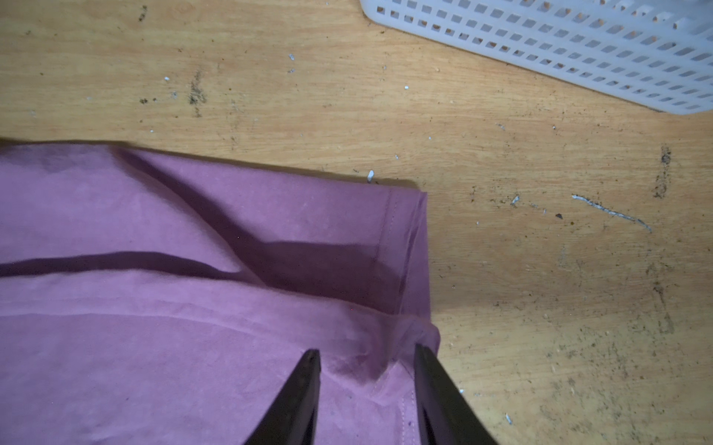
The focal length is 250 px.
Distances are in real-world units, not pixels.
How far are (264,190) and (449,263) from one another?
13.8cm

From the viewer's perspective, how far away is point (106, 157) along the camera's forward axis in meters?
0.155

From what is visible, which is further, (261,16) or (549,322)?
(261,16)

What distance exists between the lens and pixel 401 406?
0.157 m

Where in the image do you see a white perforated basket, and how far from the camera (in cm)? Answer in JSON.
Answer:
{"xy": [579, 50], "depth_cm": 16.4}

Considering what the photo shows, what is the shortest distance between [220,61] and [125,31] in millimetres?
74

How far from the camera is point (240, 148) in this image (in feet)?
0.596

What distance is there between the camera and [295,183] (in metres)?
0.172

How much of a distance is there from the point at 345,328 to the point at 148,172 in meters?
0.163

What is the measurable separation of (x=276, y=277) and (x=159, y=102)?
14.8 centimetres

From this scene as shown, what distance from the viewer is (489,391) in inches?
6.57

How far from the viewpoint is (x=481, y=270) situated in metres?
0.179

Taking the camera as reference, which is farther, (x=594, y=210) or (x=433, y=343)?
(x=594, y=210)

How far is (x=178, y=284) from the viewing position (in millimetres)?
143

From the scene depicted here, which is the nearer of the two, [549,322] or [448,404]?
[448,404]

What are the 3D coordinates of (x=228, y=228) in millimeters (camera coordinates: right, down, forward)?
(-88, 5, 169)

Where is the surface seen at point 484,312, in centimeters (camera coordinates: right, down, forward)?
(8.8, 5.9, 17.5)

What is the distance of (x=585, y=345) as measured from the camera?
0.176 m
